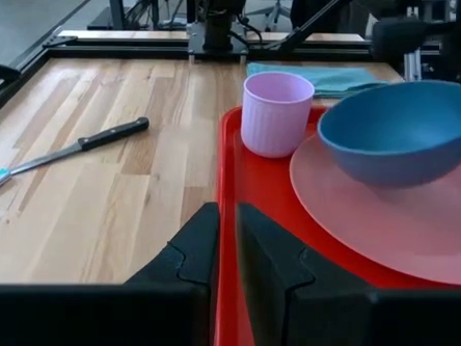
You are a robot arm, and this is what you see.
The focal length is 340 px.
If one sentence says the bowl seen at <398, 132> is not left of centre and another says the bowl seen at <398, 132> is not right of centre, which sentence is correct, the first or the second?
Options: the first | the second
Answer: the first
Say the bowl seen at <398, 132> is blown leftward. Does it drift toward the middle or the edge of the image?
Options: the edge | the middle
Answer: the middle
